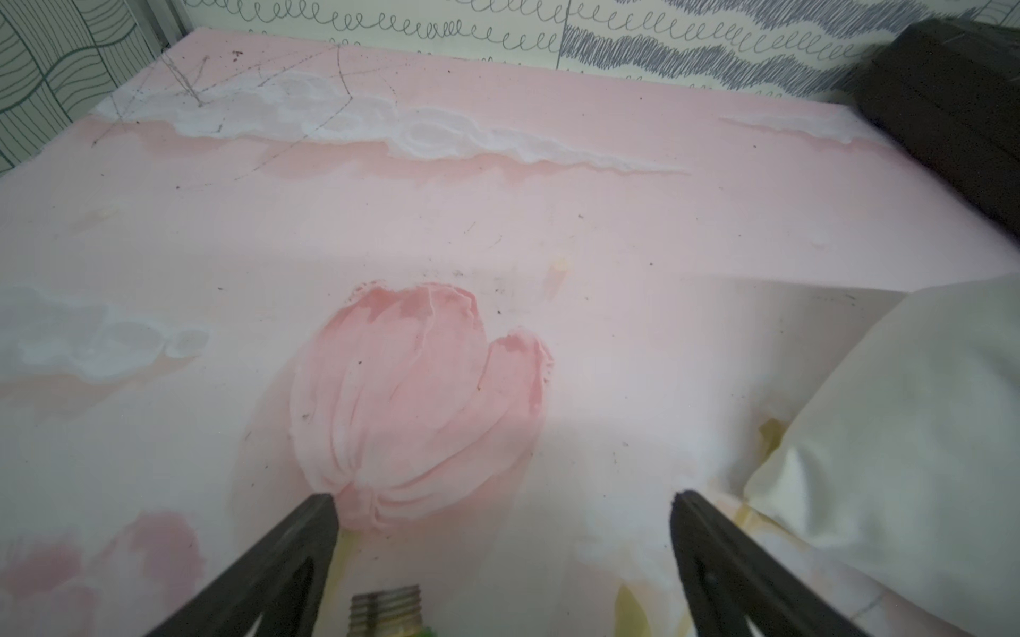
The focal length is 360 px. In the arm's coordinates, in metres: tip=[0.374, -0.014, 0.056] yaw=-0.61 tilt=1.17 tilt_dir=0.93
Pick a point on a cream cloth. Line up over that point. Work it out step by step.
Cream cloth: pixel (894, 440)
Going straight down, the gripper lands at: (494, 542)
Error right in the image ≈ 0.132 m
Error up in the image ≈ 0.023 m
Image right, in the arm's axes = (cos(yaw), sin(yaw)) = (cos(-0.61), sin(-0.61)) = (0.820, -0.573)
Image up, in the arm's axes = (-sin(yaw), cos(yaw)) = (0.573, 0.820)
Move = error right × image right + error up × image up = 0.132 × (0.820, -0.573) + 0.023 × (0.573, 0.820) = (0.121, -0.057) m
Target = tip + move = (0.374, -0.014) + (0.121, -0.057) = (0.495, -0.071) m
Length of the move = √(0.121² + (-0.057)²) = 0.134 m
Lined up to begin with (within 0.02 m)? 0.134 ≥ 0.02, so no
